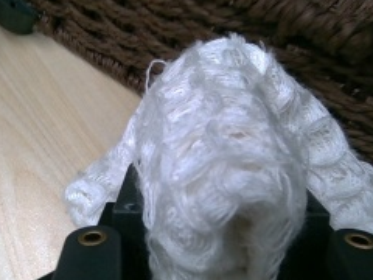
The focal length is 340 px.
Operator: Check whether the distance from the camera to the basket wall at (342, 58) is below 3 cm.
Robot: No
